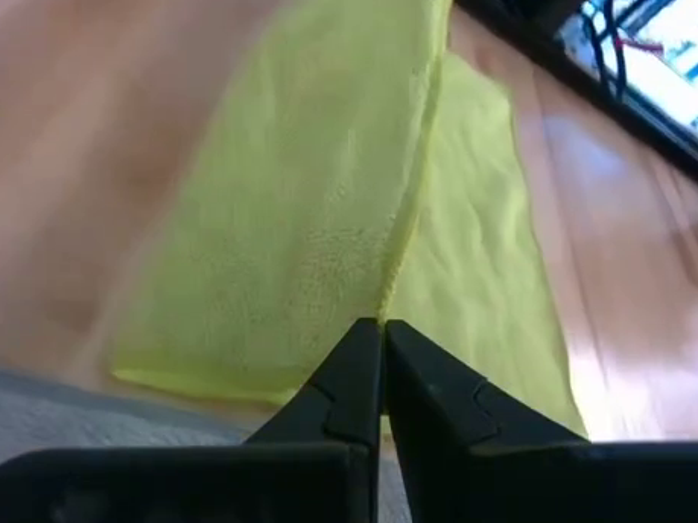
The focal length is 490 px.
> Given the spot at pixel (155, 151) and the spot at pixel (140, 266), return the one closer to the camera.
the spot at pixel (140, 266)
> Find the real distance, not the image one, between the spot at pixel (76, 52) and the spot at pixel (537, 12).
roughly 41.5 cm
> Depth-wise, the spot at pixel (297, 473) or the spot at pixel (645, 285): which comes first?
the spot at pixel (297, 473)
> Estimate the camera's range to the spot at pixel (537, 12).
roughly 44.8 cm
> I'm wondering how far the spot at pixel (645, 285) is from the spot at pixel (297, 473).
roughly 36.0 cm
